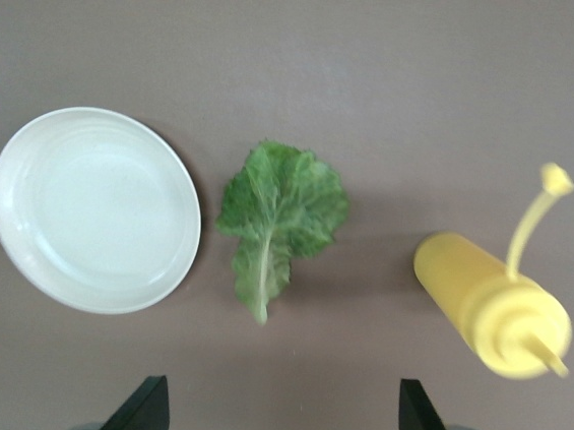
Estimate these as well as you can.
how far is the lettuce leaf located at column 284, row 202 off the gripper line vertically in the hand cam
(Unit: meters) Digits only. Count up as positive.
=> +0.075
Determine the left-right offset of the bottle located at column 508, row 319 from the fingertips. (Unit: meters) Digits only. Use signs: + is left.
=> -0.134
Along the approach axis only, how far from the fingertips to the bottle located at column 508, row 319? (Unit: meters) Digits only.
=> 0.080
So is the lettuce leaf located at column 284, row 202 left of the fingers, or right of them?
=> left
